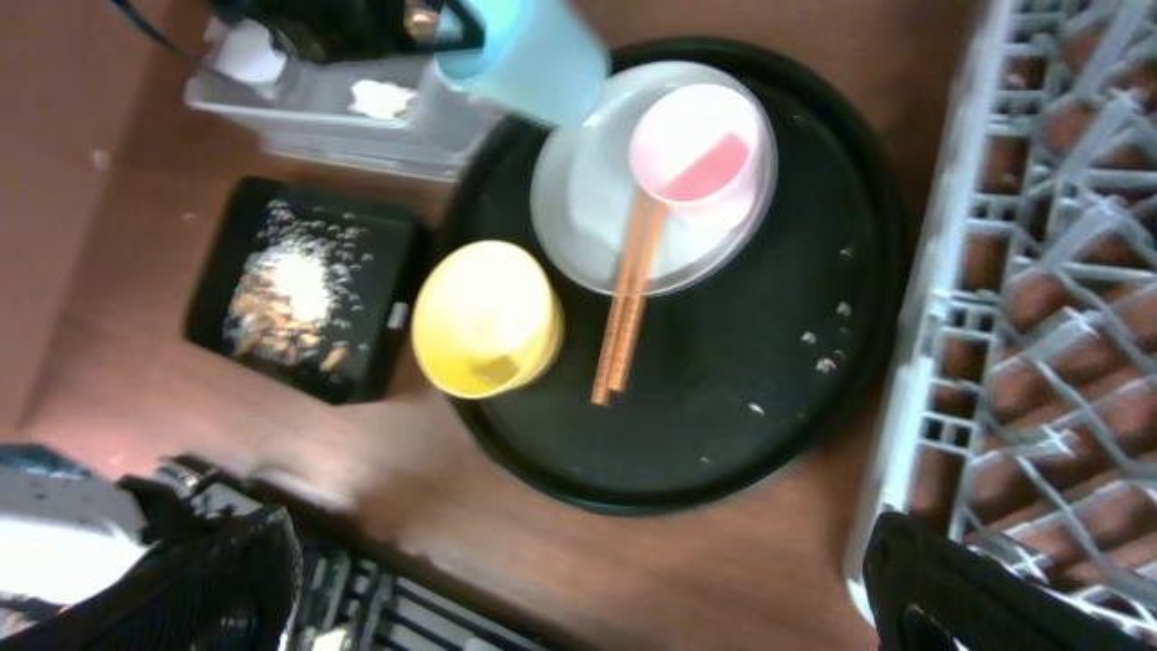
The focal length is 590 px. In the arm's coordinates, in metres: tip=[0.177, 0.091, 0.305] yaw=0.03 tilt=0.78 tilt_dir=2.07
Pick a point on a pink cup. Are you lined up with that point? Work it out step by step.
Pink cup: pixel (700, 132)
Going straight down, the gripper lands at: (777, 490)
Error right in the image: about -0.024 m
Error up in the image: about 0.229 m
Image right, in the arm's axes = (cos(yaw), sin(yaw)) = (cos(0.03), sin(0.03)) = (1.000, 0.030)
Image up, in the arm's axes = (-sin(yaw), cos(yaw)) = (-0.030, 1.000)
Move = error right * image right + error up * image up = -0.024 * (1.000, 0.030) + 0.229 * (-0.030, 1.000) = (-0.031, 0.228) m
Target = tip + move = (0.177, 0.091) + (-0.031, 0.228) = (0.146, 0.319) m
Length of the move = sqrt((-0.031)^2 + 0.228^2) = 0.230 m
Lined up (within 0.02 m)? 0.230 >= 0.02, so no
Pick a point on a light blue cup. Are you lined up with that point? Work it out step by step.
Light blue cup: pixel (536, 71)
Going straight down, the gripper lands at: (777, 490)
Error right in the image: about -0.095 m
Error up in the image: about 0.230 m
Image right, in the arm's axes = (cos(yaw), sin(yaw)) = (cos(0.03), sin(0.03)) = (1.000, 0.030)
Image up, in the arm's axes = (-sin(yaw), cos(yaw)) = (-0.030, 1.000)
Move = error right * image right + error up * image up = -0.095 * (1.000, 0.030) + 0.230 * (-0.030, 1.000) = (-0.102, 0.227) m
Target = tip + move = (0.177, 0.091) + (-0.102, 0.227) = (0.075, 0.318) m
Length of the move = sqrt((-0.102)^2 + 0.227^2) = 0.249 m
Lined up (within 0.02 m)? 0.249 >= 0.02, so no
